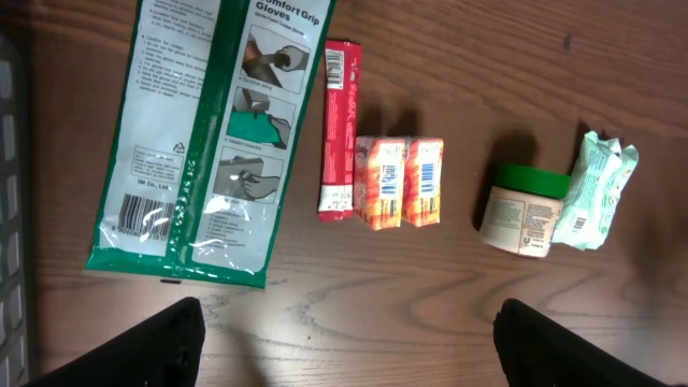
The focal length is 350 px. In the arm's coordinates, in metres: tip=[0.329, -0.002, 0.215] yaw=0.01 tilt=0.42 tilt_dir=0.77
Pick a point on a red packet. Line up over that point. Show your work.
Red packet: at (342, 52)
Where the gripper would land: (267, 192)
Gap right in the picture ≈ 0.066 m
Gap up in the picture ≈ 0.118 m
Picture right, in the arm's axes = (cos(yaw), sin(yaw)) = (cos(0.01), sin(0.01)) = (1.000, 0.010)
Picture up, in the arm's axes = (-sin(yaw), cos(yaw)) = (-0.010, 1.000)
Move = gap right × picture right + gap up × picture up = 0.066 × (1.000, 0.010) + 0.118 × (-0.010, 1.000) = (0.065, 0.119) m
Target = tip + move = (0.329, -0.002) + (0.065, 0.119) = (0.394, 0.117) m
Length of the move = √(0.065² + 0.119²) = 0.136 m
Lined up before moving (within 0.02 m)? 0.136 ≥ 0.02, so no
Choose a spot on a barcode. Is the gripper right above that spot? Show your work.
Barcode: at (144, 213)
Where the gripper would land: (267, 192)
Gap right in the picture ≈ -0.093 m
Gap up in the picture ≈ -0.012 m
Picture right, in the arm's axes = (cos(yaw), sin(yaw)) = (cos(0.01), sin(0.01)) = (1.000, 0.010)
Picture up, in the arm's axes = (-sin(yaw), cos(yaw)) = (-0.010, 1.000)
Move = gap right × picture right + gap up × picture up = -0.093 × (1.000, 0.010) + (-0.012) × (-0.010, 1.000) = (-0.093, -0.013) m
Target = tip + move = (0.329, -0.002) + (-0.093, -0.013) = (0.236, -0.015) m
Length of the move = √((-0.093)² + (-0.013)²) = 0.094 m
Lined up (within 0.02 m)? 0.094 ≥ 0.02, so no
